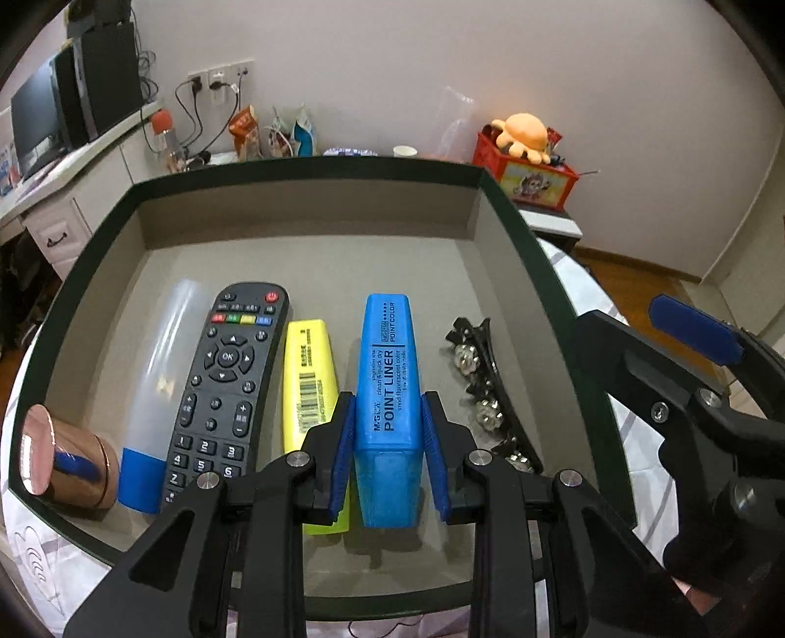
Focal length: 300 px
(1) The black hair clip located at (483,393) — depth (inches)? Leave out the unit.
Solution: 5.5
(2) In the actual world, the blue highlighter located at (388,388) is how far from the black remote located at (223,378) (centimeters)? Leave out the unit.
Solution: 7.8
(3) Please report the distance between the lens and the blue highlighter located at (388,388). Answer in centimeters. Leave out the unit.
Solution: 11.1
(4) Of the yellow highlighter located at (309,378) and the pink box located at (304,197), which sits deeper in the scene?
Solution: pink box
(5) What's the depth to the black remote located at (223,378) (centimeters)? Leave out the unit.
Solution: 12.5
